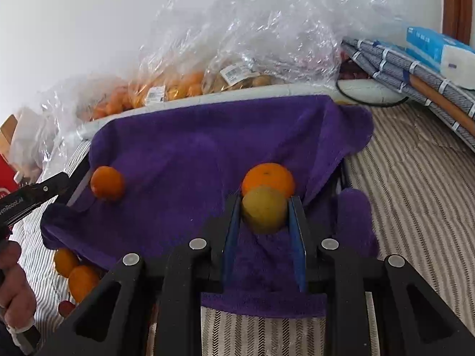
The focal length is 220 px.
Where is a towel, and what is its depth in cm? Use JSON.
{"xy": [180, 161], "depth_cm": 24.0}
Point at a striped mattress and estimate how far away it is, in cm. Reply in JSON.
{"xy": [442, 211], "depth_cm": 14.1}
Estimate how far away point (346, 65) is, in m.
0.29
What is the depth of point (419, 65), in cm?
19.3
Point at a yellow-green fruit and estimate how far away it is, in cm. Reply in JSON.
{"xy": [264, 205], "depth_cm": 10.7}
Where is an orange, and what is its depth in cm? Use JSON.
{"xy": [270, 174], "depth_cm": 16.8}
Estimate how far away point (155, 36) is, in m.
0.37
